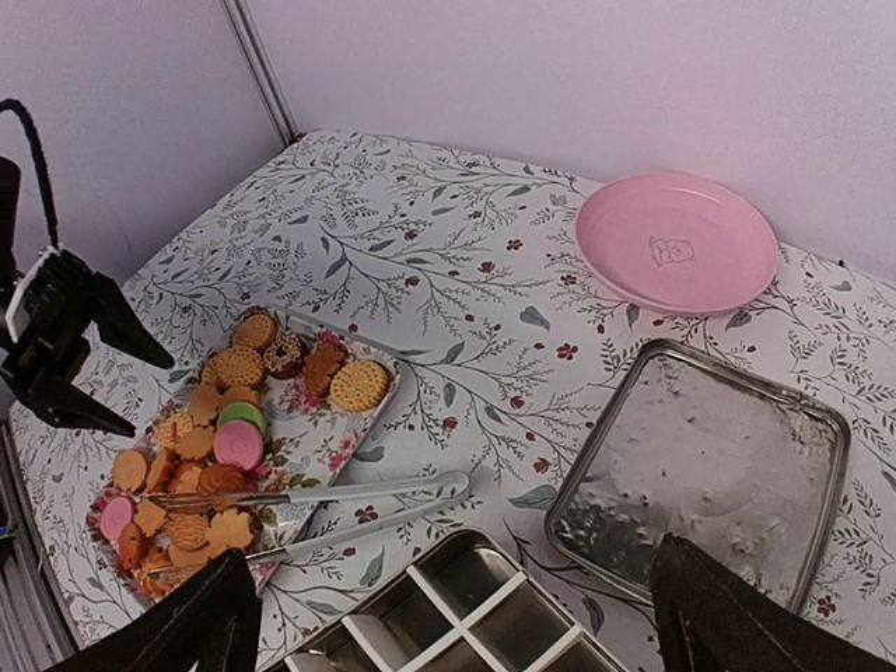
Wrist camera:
- side shift to align with the cookie near (359, 385): left by 7.3cm
- required lateral move for the pink plate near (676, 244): right
- left or right from the gripper to the tray near (717, 455): right
